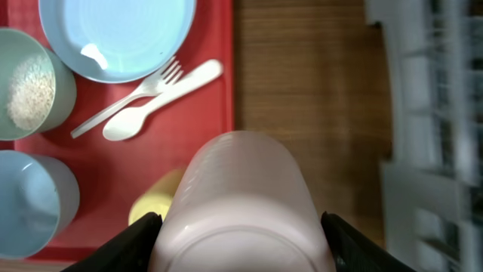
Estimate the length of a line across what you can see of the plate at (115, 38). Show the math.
True size ≈ 15.9 cm
Edges: (48, 41), (183, 41)
Size in pixels = 183 - 48 = 135 px
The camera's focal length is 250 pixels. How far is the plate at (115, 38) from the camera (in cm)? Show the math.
Depth = focal length · true size / size in pixels = 250 · 15.9 / 135 = 29.4 cm
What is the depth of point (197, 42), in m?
0.287
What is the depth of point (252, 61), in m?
0.285
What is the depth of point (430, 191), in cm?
20.5
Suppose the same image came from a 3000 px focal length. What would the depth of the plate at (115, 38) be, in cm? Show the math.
Depth = focal length · true size / size in pixels = 3000 · 15.9 / 135 = 353.3 cm
